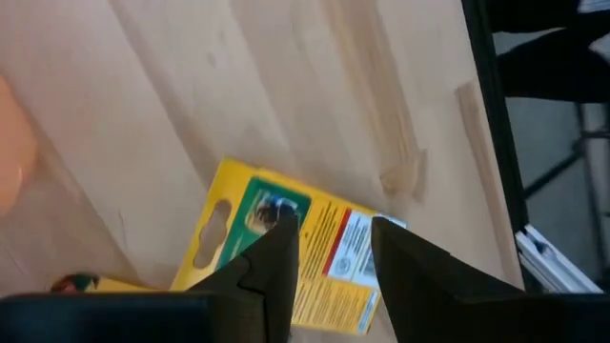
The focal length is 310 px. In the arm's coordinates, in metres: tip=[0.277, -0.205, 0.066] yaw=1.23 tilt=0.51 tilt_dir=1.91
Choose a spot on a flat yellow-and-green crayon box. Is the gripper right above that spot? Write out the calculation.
Flat yellow-and-green crayon box: at (320, 250)
Where the gripper would land: (295, 212)
Error right in the image ≈ 0.015 m
Error up in the image ≈ -0.020 m
Image right, in the arm's axes = (cos(yaw), sin(yaw)) = (cos(1.23), sin(1.23)) = (0.334, 0.942)
Image up, in the arm's axes = (-sin(yaw), cos(yaw)) = (-0.942, 0.334)
Move = error right · image right + error up · image up = 0.015 · (0.334, 0.942) + (-0.020) · (-0.942, 0.334) = (0.024, 0.007) m
Target = tip + move = (0.277, -0.205) + (0.024, 0.007) = (0.301, -0.198) m
Length of the move = √(0.024² + 0.007²) = 0.025 m
Lined up (within 0.02 m)? 0.025 ≥ 0.02, so no
